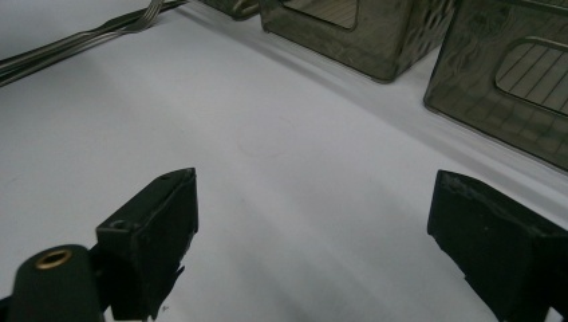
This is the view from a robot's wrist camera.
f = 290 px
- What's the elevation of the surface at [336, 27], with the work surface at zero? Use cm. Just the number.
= 3.0
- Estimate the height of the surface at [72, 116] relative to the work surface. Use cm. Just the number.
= 0.0
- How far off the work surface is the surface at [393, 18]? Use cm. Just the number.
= 4.8
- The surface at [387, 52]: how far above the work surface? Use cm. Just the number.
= 2.5
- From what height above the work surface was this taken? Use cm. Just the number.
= 13.7
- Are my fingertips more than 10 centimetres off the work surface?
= No
